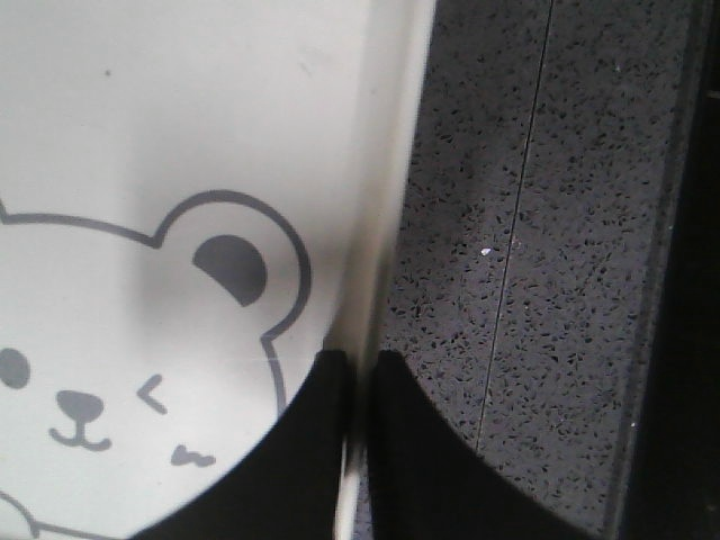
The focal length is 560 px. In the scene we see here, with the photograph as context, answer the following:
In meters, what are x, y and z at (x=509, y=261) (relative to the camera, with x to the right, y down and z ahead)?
(0.061, 0.004, 0.227)

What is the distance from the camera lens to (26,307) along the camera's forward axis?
135 mm

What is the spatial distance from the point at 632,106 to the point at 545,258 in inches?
2.71

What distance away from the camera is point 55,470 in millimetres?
146

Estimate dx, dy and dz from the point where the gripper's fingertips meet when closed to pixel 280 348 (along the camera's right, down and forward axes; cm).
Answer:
(-1.9, -0.7, 1.1)

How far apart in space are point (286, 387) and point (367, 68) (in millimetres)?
76

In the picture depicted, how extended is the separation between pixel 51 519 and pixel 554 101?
0.221 m

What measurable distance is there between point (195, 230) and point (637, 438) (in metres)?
0.190

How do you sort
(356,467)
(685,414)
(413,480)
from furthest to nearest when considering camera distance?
(685,414) → (356,467) → (413,480)

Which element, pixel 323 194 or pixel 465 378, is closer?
pixel 323 194

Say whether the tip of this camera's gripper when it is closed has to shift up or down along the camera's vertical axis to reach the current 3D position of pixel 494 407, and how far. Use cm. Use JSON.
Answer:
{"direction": "down", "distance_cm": 3.4}

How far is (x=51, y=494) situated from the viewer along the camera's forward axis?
0.484 ft

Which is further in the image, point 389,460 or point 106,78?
point 106,78

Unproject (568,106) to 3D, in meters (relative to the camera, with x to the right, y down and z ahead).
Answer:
(0.084, -0.058, 0.225)

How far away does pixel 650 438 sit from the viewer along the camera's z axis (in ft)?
0.720

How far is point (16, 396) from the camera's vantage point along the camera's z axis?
0.463 feet

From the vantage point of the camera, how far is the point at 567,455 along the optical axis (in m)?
0.225

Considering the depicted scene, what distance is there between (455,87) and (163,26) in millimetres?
138

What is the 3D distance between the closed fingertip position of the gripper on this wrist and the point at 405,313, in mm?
113

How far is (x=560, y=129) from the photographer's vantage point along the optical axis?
0.738ft

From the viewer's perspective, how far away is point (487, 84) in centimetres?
22.8

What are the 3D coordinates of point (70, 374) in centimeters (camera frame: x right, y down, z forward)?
(-7.1, 3.0, 13.8)

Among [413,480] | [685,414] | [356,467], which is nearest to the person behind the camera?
[413,480]

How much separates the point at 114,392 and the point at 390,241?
7.8 cm

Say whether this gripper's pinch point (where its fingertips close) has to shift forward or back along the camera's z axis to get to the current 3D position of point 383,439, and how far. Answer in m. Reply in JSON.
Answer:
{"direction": "back", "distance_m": 0.035}

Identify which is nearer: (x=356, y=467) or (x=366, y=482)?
(x=356, y=467)

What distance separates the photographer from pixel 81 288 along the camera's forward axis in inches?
5.24
